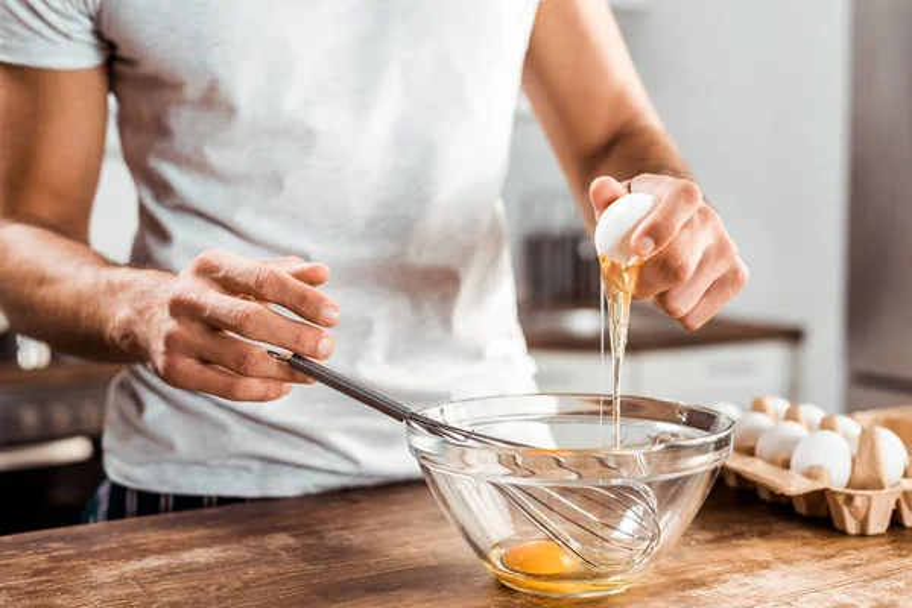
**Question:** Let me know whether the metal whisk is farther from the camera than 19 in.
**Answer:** yes

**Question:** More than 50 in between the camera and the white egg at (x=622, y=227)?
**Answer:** no

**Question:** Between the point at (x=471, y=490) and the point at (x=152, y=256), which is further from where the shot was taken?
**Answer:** I'd go with the point at (x=152, y=256).

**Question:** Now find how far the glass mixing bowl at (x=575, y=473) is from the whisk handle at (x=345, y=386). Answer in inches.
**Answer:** Looks like 6.1 in.

